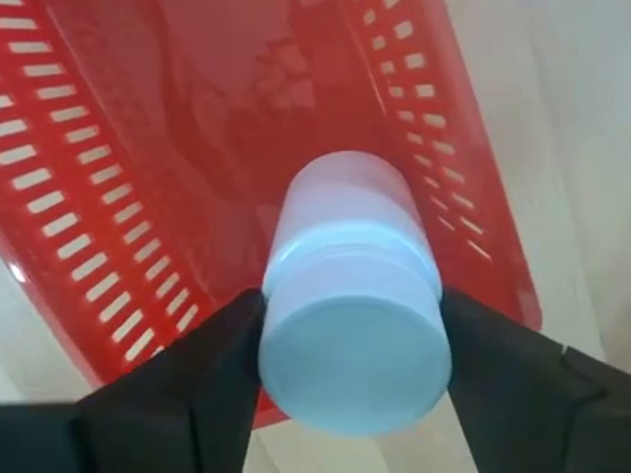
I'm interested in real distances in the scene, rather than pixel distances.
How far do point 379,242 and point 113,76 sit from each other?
0.331 ft

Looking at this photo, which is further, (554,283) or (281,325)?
(554,283)

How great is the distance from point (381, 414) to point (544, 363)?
3.5cm

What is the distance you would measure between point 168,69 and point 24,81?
0.129 feet

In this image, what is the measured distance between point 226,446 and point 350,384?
0.084 feet

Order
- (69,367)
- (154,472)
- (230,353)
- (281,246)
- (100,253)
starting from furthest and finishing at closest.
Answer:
(69,367), (100,253), (281,246), (230,353), (154,472)

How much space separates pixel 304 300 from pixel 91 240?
0.08 meters

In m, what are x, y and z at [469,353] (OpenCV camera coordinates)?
(0.028, 0.022, 0.085)

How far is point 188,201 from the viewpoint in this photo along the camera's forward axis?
152 millimetres

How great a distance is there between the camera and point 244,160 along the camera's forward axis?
147 mm

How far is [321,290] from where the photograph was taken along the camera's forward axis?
0.279ft

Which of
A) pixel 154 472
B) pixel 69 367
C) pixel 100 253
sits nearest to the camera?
pixel 154 472

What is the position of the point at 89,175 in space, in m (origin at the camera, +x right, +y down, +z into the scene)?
(-0.068, -0.018, 0.136)

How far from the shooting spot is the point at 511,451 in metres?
0.07

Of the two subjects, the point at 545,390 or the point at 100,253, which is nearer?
the point at 545,390

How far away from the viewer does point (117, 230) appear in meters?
0.14

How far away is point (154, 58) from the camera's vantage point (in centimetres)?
13.8

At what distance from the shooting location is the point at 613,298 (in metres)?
0.16

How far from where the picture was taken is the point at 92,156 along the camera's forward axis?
138 mm

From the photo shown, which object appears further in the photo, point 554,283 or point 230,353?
point 554,283

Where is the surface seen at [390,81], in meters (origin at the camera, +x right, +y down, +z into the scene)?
(0.022, -0.045, 0.134)

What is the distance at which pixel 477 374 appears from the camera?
0.08m

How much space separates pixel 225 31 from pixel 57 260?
3.16 inches
